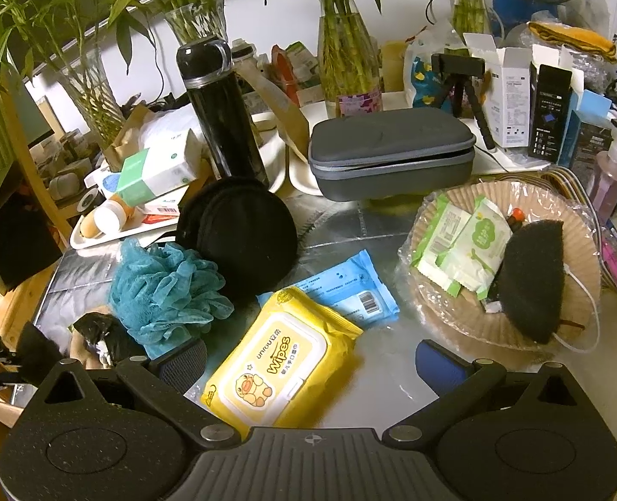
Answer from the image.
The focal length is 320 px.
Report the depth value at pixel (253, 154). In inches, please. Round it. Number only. 17
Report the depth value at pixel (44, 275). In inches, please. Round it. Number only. 24
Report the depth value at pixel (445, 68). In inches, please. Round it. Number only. 16
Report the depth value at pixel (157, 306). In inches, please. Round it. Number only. 10
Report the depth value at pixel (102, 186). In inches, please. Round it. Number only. 21
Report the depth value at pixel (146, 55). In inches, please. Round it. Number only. 33
